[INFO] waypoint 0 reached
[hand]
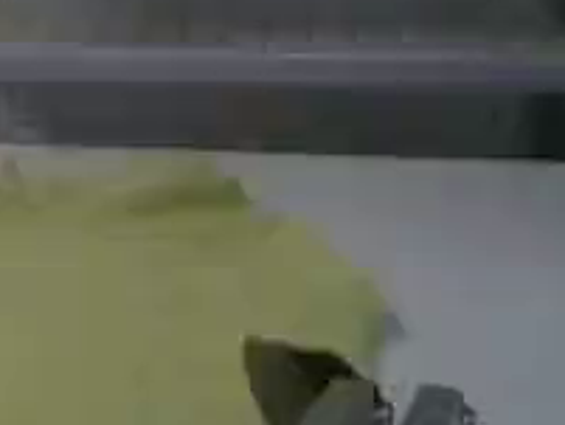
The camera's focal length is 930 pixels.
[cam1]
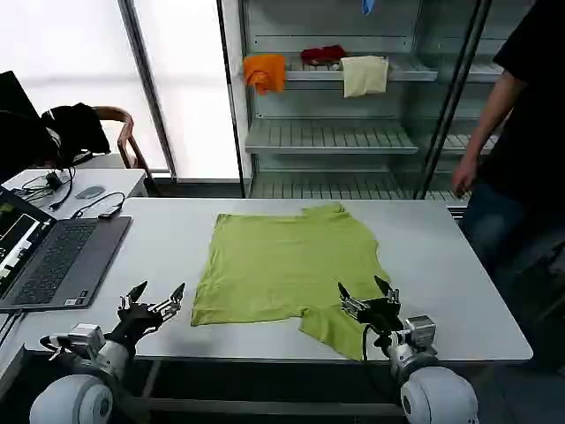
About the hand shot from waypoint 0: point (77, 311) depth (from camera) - 45.2 cm
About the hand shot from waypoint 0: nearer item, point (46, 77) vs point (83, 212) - point (83, 212)
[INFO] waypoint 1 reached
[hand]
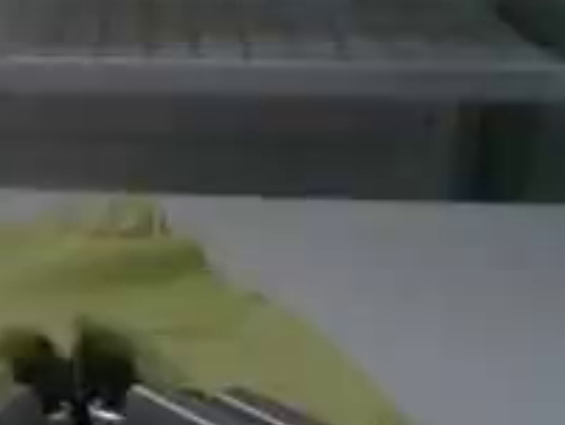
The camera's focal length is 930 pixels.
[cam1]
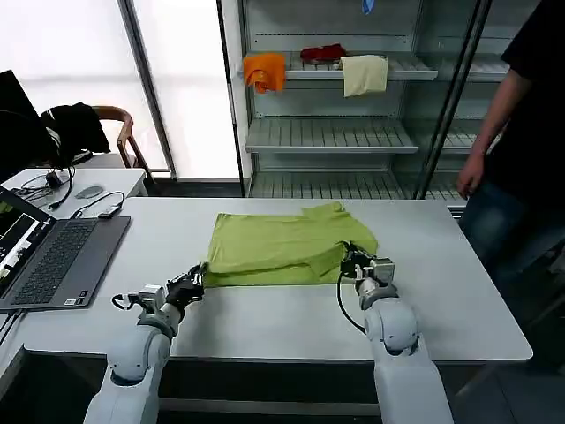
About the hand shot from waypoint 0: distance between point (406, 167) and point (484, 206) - 7.6 cm
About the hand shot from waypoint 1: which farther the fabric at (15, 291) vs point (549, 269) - point (549, 269)
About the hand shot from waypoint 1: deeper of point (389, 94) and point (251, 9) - point (251, 9)
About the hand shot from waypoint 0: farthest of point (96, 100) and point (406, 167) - point (96, 100)
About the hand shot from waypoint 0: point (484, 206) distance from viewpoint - 60.9 cm
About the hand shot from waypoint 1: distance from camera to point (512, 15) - 135.6 cm
